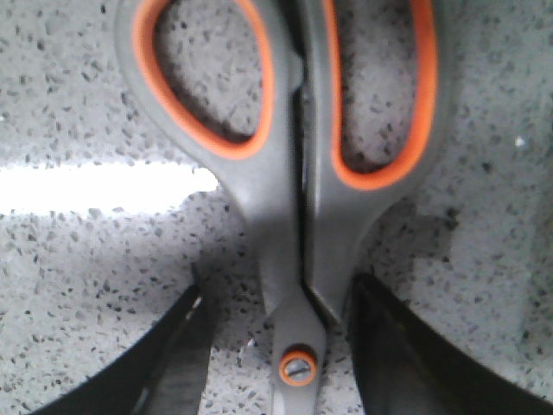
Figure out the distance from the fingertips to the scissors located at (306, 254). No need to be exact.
About 0.02 m
